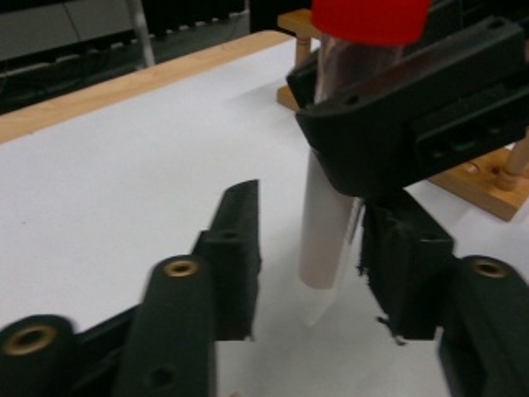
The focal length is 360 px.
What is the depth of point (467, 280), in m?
0.07
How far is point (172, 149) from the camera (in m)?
0.31
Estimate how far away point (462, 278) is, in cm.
6.6
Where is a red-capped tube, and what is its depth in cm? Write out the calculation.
Pixel: (376, 22)
Endpoints: (314, 23), (424, 23)
Apparent size = 424 - 314 = 110 px
Physical size ~ 1.9 cm
Depth = focal length * physical size / apparent size = 360 * 1.9 / 110 = 6.2 cm
